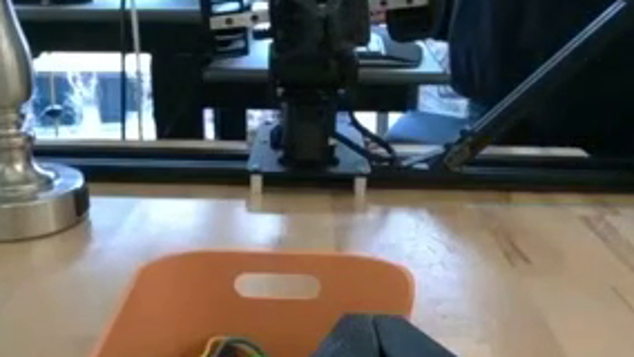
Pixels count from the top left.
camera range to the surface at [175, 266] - 0.38 m
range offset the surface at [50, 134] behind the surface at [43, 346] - 0.41 m
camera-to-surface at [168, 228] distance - 0.64 m
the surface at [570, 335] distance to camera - 0.48 m
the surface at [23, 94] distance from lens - 0.63 m
